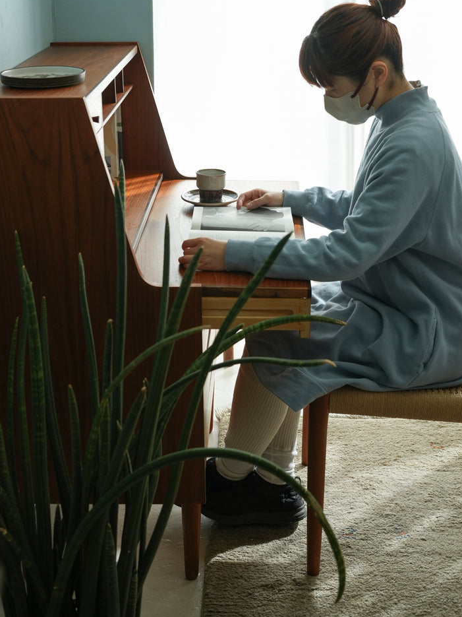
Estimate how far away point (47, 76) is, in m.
1.678
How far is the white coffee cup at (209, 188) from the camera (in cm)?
210.0
